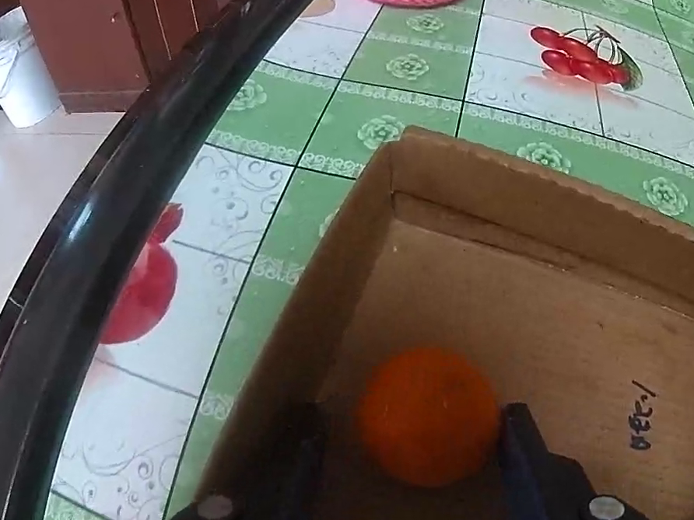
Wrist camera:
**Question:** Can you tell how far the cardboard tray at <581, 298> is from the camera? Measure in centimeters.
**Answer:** approximately 15.5 cm

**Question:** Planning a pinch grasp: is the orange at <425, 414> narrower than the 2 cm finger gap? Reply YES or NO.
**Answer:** NO

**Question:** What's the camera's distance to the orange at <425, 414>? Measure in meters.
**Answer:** approximately 0.104 m

